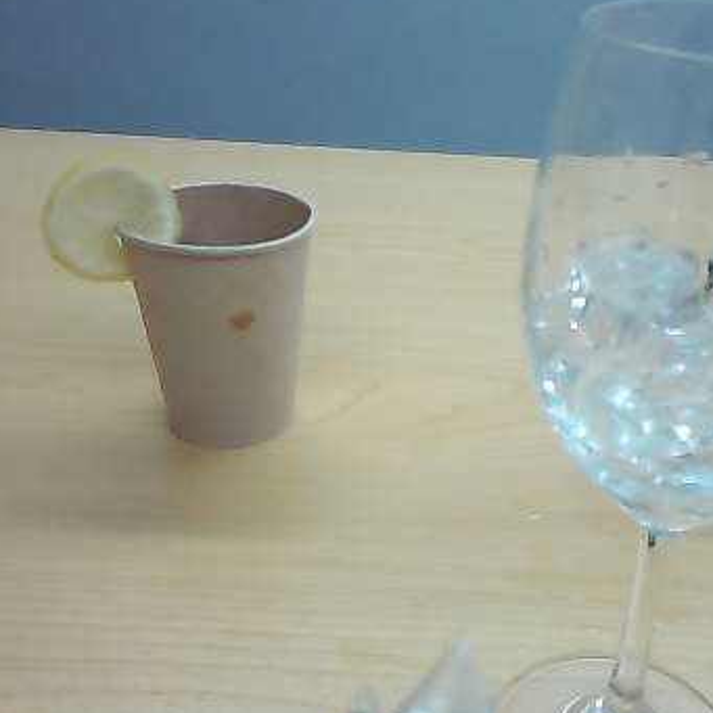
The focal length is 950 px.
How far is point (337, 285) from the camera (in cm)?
54.6
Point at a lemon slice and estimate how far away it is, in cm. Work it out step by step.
Pixel: (105, 195)
Opposite edges: (55, 258), (158, 174)
Span in pixels = √((158 − 55)² + (258 − 174)²) = 133 px
Physical span ≈ 4.9 cm
Distance from the camera = focal length × physical span / span in pixels = 950 × 4.9 / 133 = 35.0 cm
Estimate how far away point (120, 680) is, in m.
0.290
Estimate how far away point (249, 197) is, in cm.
40.5
